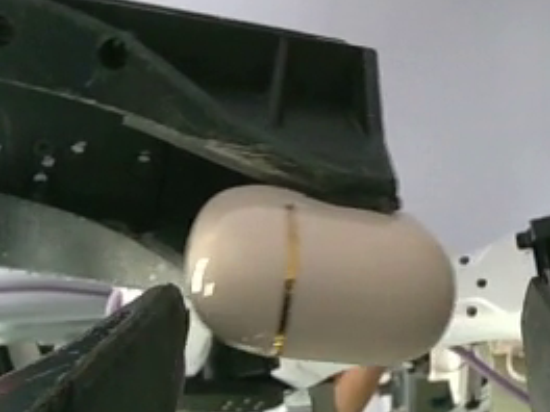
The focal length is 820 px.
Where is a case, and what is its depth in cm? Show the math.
Position in the image: (317, 271)
Edge pixels: (187, 253), (454, 310)
Size in pixels = sqrt((454 - 187)^2 + (310 - 253)^2) = 273 px
Physical size: about 4.4 cm
Depth = focal length * physical size / size in pixels = 820 * 4.4 / 273 = 13.2 cm
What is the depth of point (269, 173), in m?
0.158
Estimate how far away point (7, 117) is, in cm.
21.1
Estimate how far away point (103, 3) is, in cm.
20.2
